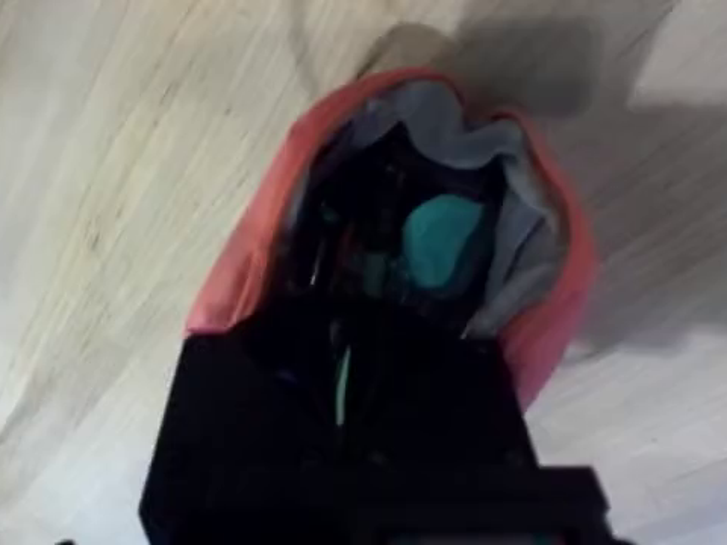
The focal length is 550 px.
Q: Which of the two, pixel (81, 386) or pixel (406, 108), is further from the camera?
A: Pixel (81, 386)
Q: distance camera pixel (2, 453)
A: 45.1cm
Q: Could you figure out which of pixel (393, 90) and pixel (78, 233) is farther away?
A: Pixel (78, 233)
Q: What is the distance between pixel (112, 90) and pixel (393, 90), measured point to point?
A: 14.1cm
